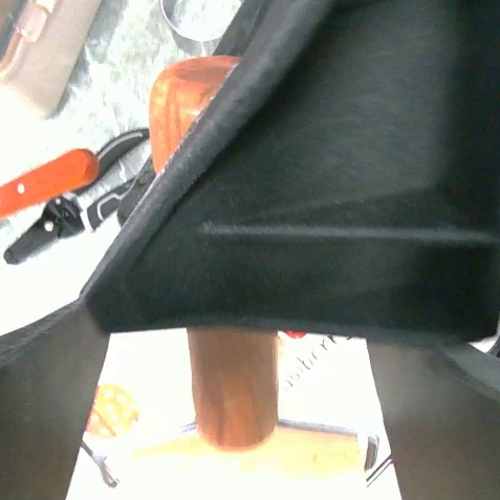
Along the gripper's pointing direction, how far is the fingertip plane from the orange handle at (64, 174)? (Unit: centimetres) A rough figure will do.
Approximately 17 cm
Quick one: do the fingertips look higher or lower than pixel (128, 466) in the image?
Higher
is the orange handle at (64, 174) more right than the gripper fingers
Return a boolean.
False
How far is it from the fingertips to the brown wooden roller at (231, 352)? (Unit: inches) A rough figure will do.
Approximately 1 in
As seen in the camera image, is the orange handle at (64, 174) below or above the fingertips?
Above
